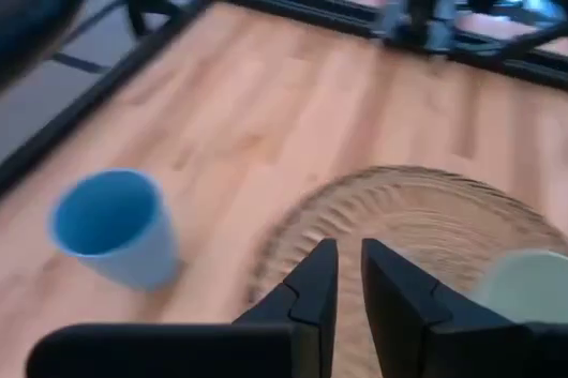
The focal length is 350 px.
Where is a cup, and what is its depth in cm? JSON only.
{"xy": [110, 224], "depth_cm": 30.7}
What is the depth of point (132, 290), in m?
0.337
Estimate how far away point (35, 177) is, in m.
0.404
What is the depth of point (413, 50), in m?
0.619
